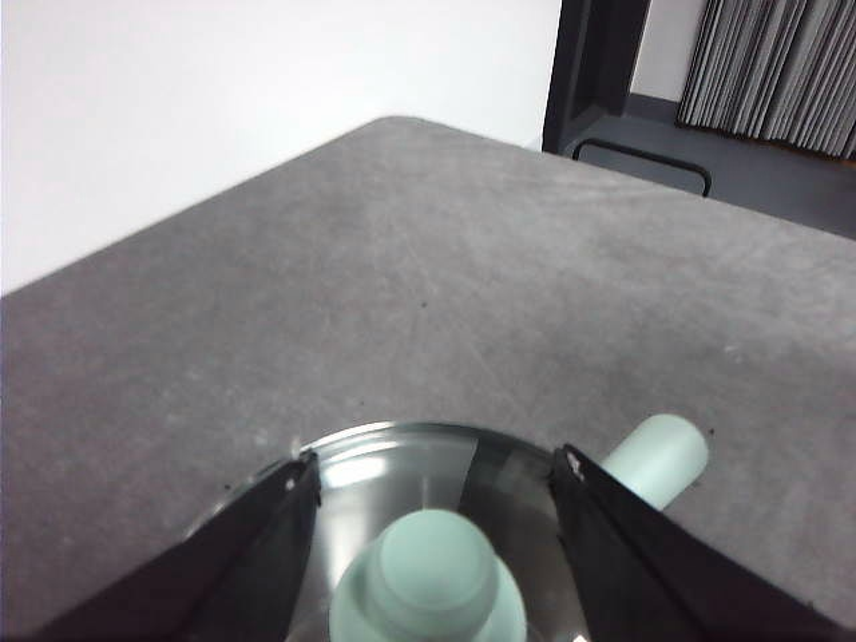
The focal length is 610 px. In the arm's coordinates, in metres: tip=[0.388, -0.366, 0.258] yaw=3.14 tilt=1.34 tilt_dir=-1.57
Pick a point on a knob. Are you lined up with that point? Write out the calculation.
Knob: pixel (428, 582)
Spot straight below the gripper: (443, 573)
Offset right in the picture ≈ -0.004 m
Offset up in the picture ≈ -0.003 m
Picture right, in the arm's axes = (cos(yaw), sin(yaw)) = (cos(3.14), sin(3.14)) = (-1.000, 0.002)
Picture up, in the arm's axes = (-sin(yaw), cos(yaw)) = (-0.002, -1.000)
Move = offset right * picture right + offset up * picture up = -0.004 * (-1.000, 0.002) + (-0.003) * (-0.002, -1.000) = (0.004, 0.003) m
Target = tip + move = (0.388, -0.366) + (0.004, 0.003) = (0.392, -0.363) m
Length of the move = sqrt(0.004^2 + 0.003^2) = 0.005 m
Lined up (within 0.02 m)? 0.005 < 0.02, so yes
